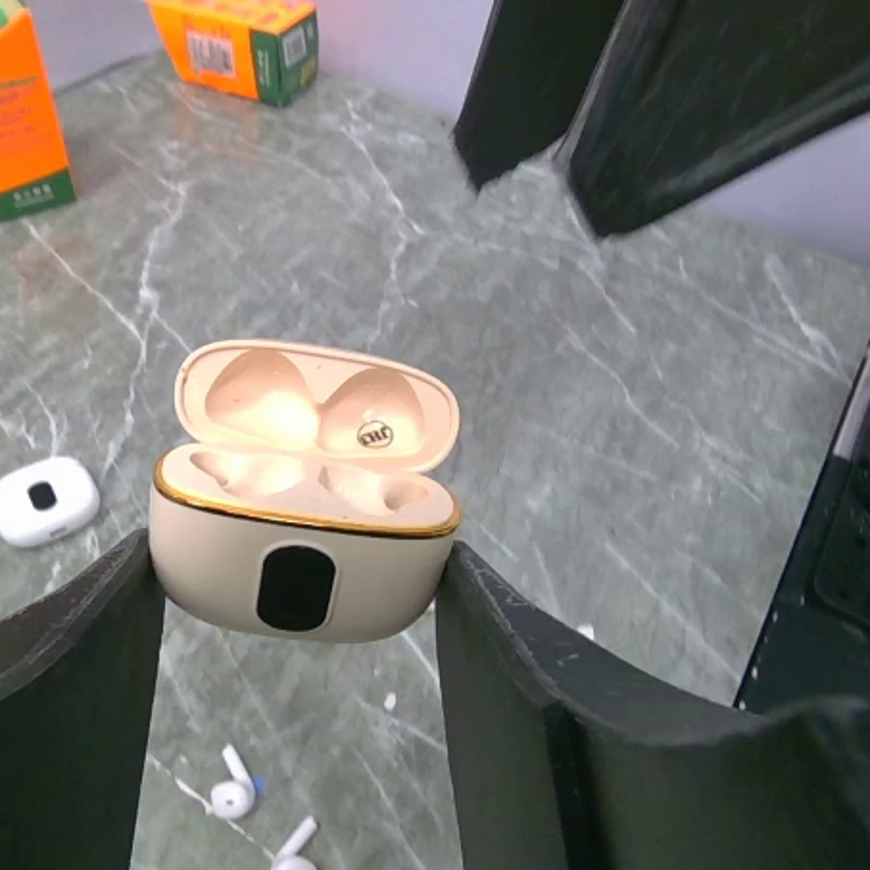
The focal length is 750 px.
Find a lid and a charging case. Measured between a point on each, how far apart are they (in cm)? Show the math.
Lid: at (354, 408), depth ≈ 14.1 cm
Charging case: at (298, 523), depth ≈ 12.1 cm
Gap in the image plane ≈ 2.2 cm
Depth gap = 14.1 - 12.1 = 2.0 cm
Total distance = √(gap in the image plane² + depth gap²) = √(2.2² + 2.0²) = 3.0 cm
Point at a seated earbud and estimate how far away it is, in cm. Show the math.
Location: (231, 796)
Opposite edges: (233, 748), (233, 819)
Apparent size = 819 - 748 = 71 px
Actual size ≈ 3.0 cm
Distance = focal length · actual size / apparent size = 750 · 3.0 / 71 = 31.7 cm
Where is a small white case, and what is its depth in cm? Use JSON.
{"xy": [43, 500], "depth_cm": 38.6}
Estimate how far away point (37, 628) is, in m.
0.095
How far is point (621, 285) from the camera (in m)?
0.556
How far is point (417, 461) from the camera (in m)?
0.137
